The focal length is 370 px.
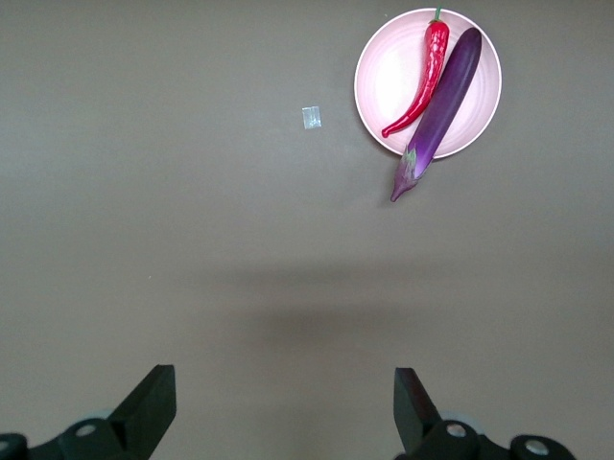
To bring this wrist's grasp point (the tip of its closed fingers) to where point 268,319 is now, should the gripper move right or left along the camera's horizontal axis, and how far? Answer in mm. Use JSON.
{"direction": "left", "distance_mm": 55}

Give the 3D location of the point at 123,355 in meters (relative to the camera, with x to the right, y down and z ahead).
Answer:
(-0.304, 0.197, 0.601)

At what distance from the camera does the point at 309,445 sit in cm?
60.3

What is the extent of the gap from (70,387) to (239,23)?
63.8cm

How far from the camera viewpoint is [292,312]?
0.576 meters

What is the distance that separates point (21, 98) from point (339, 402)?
2.220ft

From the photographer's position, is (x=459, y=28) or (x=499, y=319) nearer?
(x=459, y=28)

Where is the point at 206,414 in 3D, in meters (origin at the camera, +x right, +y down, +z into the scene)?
(-0.169, 0.296, 0.606)

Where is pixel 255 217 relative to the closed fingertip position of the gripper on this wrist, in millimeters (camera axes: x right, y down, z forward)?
(-71, -88, 396)

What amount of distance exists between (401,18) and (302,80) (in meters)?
0.155

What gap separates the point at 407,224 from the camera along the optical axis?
55.0cm

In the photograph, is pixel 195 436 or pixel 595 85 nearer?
pixel 595 85

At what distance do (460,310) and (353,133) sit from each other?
31.0 centimetres

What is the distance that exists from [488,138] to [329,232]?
0.265 m

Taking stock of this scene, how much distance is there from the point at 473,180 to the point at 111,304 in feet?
1.928

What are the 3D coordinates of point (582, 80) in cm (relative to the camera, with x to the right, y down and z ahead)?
(37.8, -21.3, 51.1)

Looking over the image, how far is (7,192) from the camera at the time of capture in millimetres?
576

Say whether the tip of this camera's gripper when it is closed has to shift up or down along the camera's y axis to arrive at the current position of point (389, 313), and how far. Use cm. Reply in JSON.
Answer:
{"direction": "down", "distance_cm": 6.0}

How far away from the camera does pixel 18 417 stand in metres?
0.625

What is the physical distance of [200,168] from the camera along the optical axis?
555 millimetres

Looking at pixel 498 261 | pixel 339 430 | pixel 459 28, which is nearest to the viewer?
pixel 459 28

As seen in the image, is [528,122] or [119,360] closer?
[528,122]

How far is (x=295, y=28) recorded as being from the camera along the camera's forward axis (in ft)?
1.713

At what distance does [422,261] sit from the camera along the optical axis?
55.5 centimetres

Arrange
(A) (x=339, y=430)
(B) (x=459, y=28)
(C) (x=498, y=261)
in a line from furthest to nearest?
(A) (x=339, y=430), (C) (x=498, y=261), (B) (x=459, y=28)

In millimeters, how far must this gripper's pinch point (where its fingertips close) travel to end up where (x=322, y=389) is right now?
465

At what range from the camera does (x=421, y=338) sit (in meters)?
0.570
